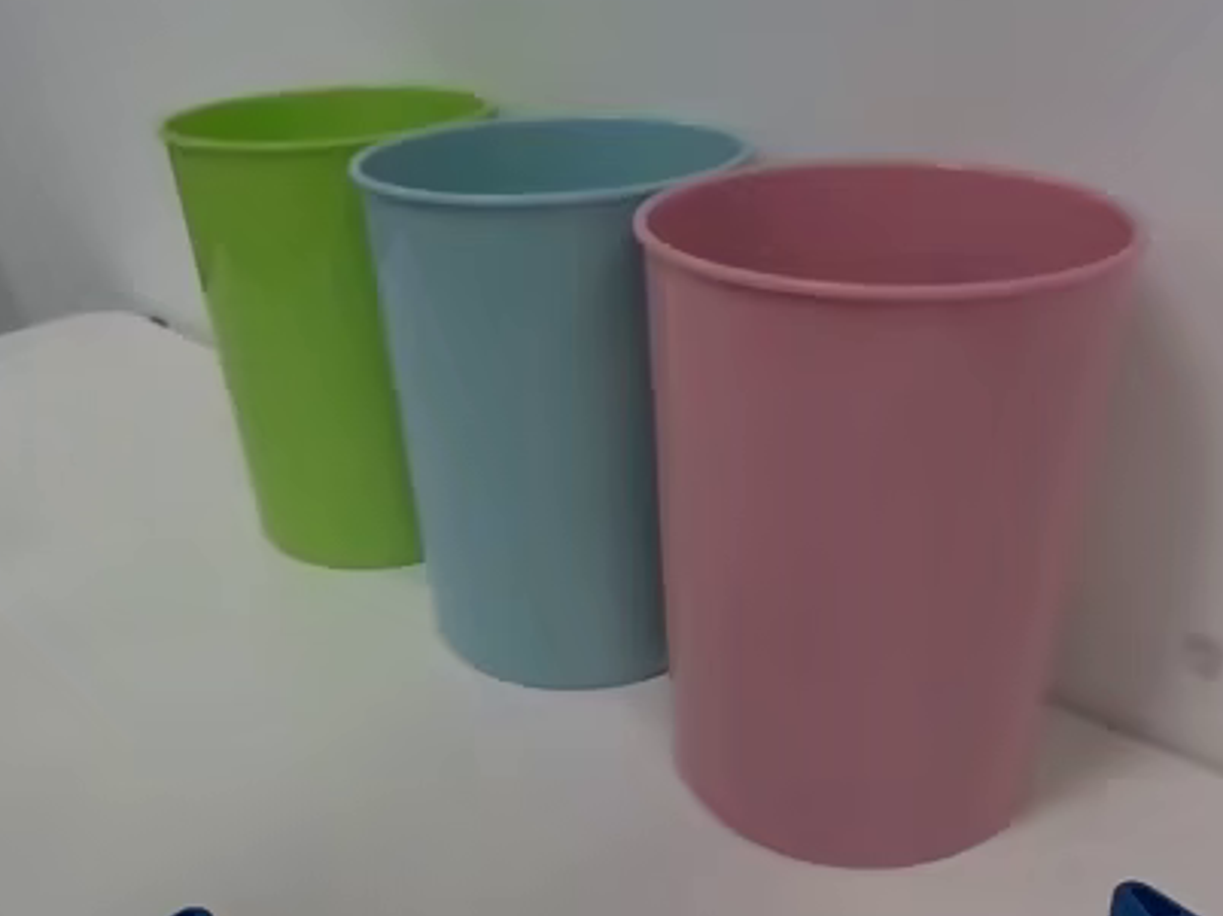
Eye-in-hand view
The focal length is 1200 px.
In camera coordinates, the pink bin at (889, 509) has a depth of 36.7 cm.
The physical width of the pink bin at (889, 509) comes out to 14.0 cm.
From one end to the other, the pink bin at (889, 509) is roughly 26.4 cm.
